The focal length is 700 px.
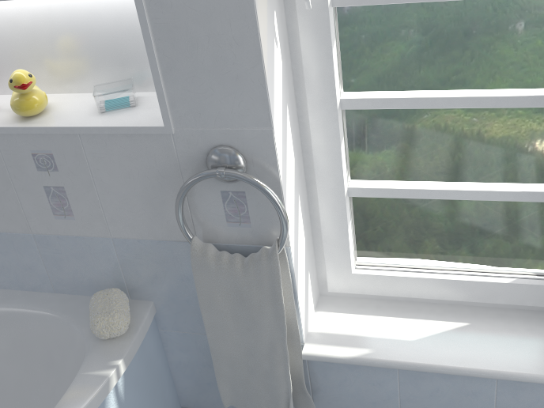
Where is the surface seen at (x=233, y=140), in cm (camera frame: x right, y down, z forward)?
(-9, -15, 163)

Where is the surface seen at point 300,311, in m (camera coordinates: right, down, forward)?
(0.08, 0.29, 1.88)

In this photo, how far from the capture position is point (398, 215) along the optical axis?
1.87 meters

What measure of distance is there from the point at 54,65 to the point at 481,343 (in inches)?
53.3

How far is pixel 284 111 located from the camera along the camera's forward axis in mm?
1663

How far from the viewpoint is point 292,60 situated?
67.3 inches

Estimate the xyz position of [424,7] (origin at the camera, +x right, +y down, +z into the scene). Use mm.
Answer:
(334, -431, 1553)

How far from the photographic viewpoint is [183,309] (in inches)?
78.1

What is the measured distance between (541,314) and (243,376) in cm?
84

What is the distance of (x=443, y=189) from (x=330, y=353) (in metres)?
0.53

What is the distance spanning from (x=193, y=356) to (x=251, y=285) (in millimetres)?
443

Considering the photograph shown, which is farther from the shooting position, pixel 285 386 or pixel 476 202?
pixel 285 386

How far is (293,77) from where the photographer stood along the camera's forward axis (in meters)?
1.73

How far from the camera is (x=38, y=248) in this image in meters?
2.00

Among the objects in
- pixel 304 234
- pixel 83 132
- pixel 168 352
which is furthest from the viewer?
pixel 168 352

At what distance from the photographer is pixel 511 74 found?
1586mm

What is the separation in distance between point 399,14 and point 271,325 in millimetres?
828

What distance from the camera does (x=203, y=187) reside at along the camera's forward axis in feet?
5.66

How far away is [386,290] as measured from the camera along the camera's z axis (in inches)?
78.7

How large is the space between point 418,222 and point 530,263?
1.01 feet

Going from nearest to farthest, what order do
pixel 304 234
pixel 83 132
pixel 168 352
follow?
pixel 83 132, pixel 304 234, pixel 168 352

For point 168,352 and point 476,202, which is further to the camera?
point 168,352

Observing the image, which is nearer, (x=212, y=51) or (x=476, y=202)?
(x=212, y=51)
